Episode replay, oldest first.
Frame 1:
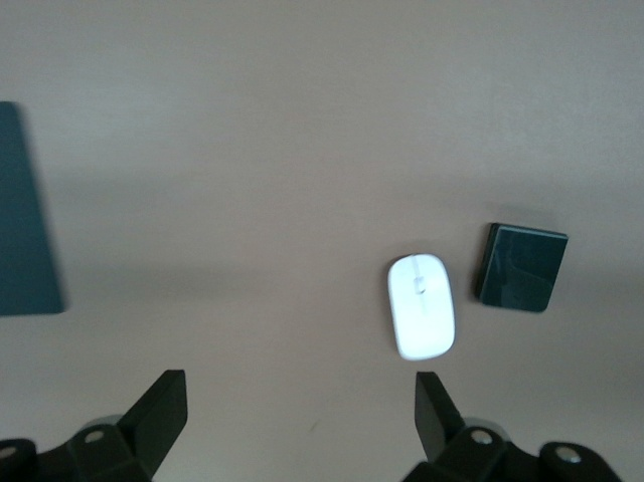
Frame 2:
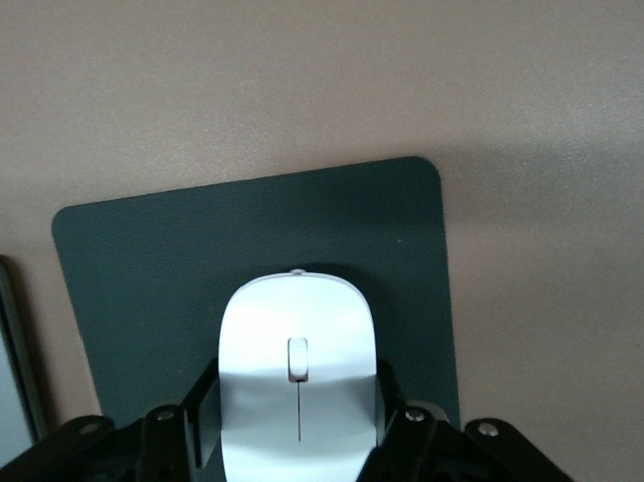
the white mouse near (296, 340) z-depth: 0.141 metres
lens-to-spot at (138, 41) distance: 0.147 metres
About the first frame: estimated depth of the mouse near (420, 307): 0.377 metres
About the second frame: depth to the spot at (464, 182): 0.153 metres
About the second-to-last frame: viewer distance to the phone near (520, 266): 0.381 metres
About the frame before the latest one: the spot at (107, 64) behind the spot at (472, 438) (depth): 0.235 metres
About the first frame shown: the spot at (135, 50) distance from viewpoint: 0.338 metres
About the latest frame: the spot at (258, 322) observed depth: 0.140 metres
